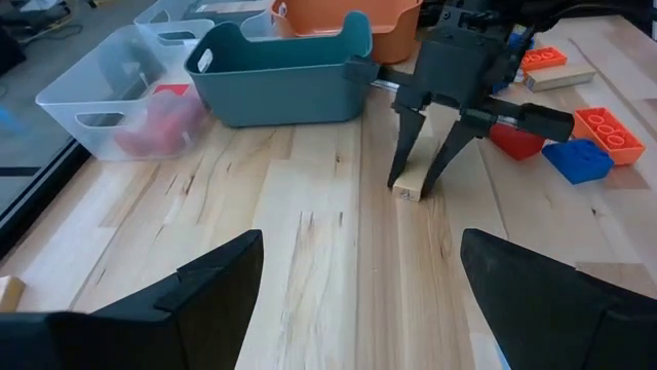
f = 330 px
**Question:** How far is it from the surface at (315, 163) over to the surface at (272, 156)?
**Answer:** 5.1cm

**Question:** Quick one: depth of the surface at (272, 156)?
**Answer:** 36.6cm

**Question:** Quick one: depth of the surface at (631, 242)?
**Answer:** 25.8cm

**Question:** Measure how far the surface at (250, 95) and the surface at (631, 242) are from each other.
**Answer:** 36.5cm

**Question:** Give the 3D distance separating the surface at (377, 150) and the surface at (65, 161).
**Answer:** 35.0cm

**Question:** Is distance camera to the surface at (377, 150) smaller than 80cm?
**Answer:** yes

**Question:** distance from camera to the surface at (250, 95)?
**Answer:** 35.6cm

